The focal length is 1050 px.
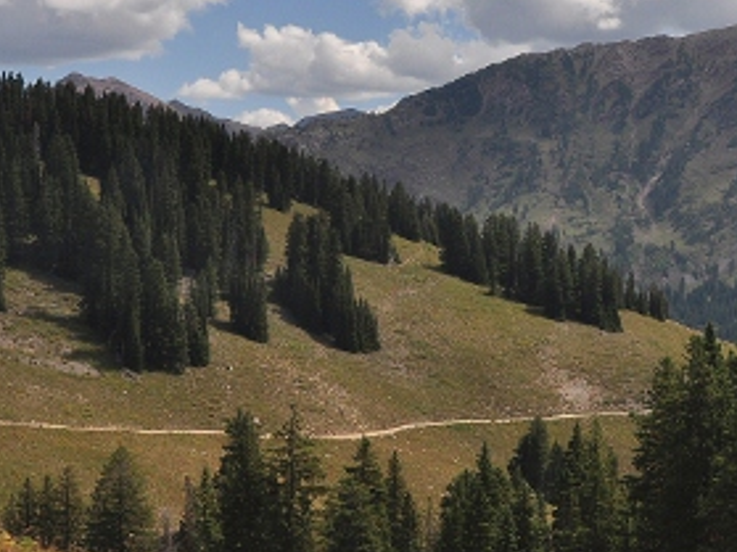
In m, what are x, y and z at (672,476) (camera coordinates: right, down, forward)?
(11.42, 7.49, 40.15)

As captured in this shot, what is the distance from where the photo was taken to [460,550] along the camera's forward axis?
192 feet

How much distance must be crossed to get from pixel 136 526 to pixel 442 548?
21500 mm

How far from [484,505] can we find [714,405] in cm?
2046

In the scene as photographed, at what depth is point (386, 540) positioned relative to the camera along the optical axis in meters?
65.3

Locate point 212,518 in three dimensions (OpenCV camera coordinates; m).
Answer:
(-9.37, 14.53, 64.71)

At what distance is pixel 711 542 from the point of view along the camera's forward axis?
1468 inches

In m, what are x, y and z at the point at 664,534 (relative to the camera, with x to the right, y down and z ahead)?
(11.07, 9.62, 40.12)

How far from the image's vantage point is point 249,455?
208 feet

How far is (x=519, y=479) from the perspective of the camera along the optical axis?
252 ft

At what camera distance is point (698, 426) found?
131ft

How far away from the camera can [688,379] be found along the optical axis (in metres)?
41.3

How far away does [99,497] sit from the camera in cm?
7094

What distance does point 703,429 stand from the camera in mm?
39726

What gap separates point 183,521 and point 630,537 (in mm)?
39922

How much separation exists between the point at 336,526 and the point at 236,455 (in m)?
7.23
